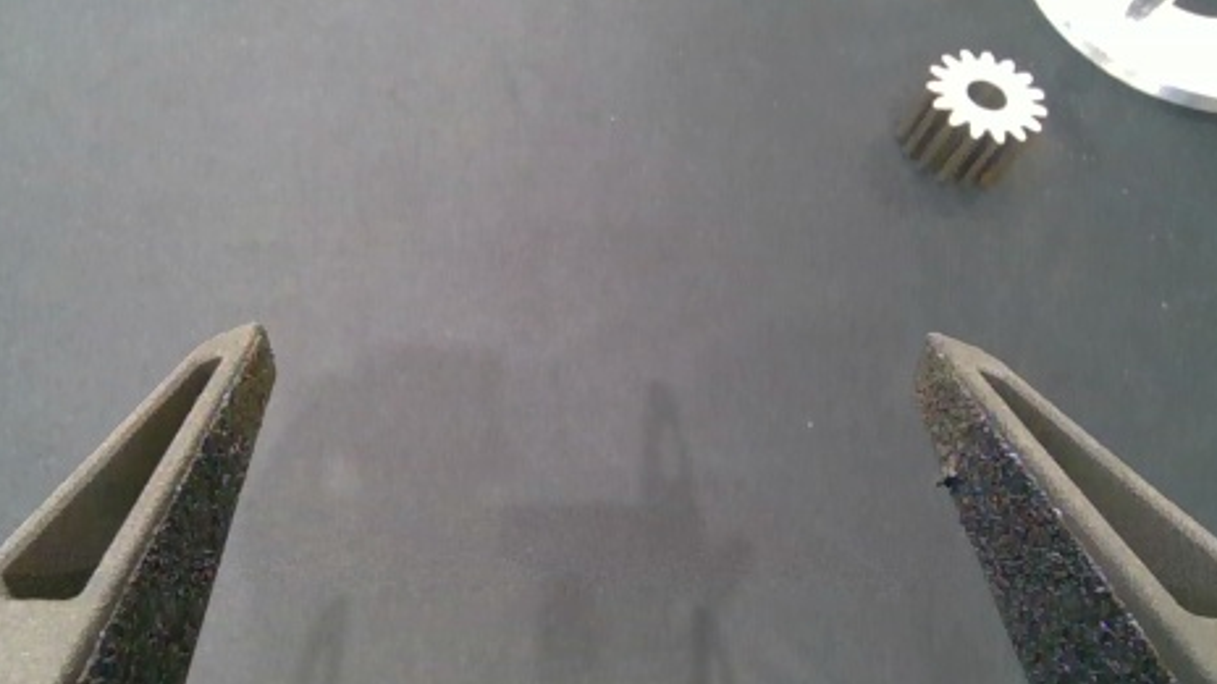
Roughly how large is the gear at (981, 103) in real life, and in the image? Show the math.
True span: about 4.6 cm
Endpoints: (933, 171), (1011, 62)
Span in pixels = sqrt((1011 - 933)^2 + (171 - 62)^2) = 134 px
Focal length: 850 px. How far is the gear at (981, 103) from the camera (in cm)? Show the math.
Depth = focal length * true span / span in pixels = 850 * 4.6 / 134 = 29.2 cm
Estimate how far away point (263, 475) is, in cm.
24.3
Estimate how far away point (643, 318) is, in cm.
27.5
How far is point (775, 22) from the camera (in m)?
0.338
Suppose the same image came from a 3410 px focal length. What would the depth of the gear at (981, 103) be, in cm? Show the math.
Depth = focal length * true span / span in pixels = 3410 * 4.6 / 134 = 117.1 cm
